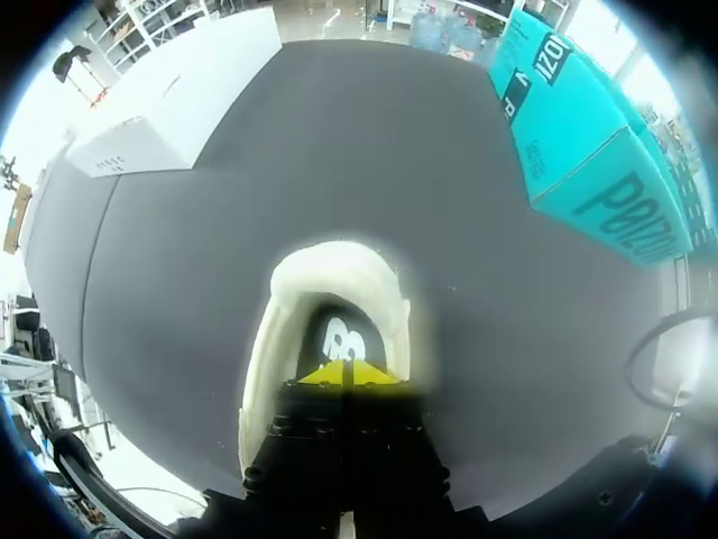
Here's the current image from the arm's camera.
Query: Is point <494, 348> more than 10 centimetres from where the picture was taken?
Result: Yes.
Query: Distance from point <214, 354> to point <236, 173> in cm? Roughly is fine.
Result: 18 centimetres.
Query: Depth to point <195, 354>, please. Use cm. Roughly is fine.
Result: 18 centimetres.
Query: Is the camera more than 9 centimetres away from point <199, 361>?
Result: Yes.
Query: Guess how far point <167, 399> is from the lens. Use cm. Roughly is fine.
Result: 17 centimetres.
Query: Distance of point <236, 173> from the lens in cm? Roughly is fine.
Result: 21 centimetres.
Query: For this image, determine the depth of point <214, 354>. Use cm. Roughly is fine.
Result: 18 centimetres.
